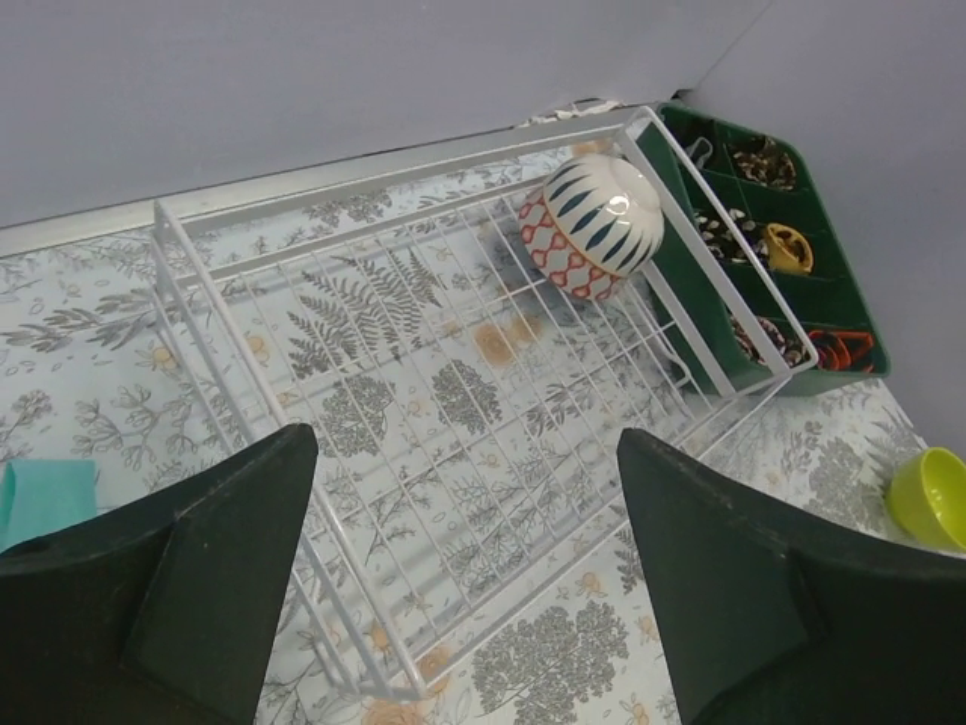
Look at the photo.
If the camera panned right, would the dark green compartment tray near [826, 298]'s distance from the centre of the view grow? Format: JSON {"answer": "no"}
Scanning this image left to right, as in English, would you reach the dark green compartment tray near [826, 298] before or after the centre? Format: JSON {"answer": "after"}
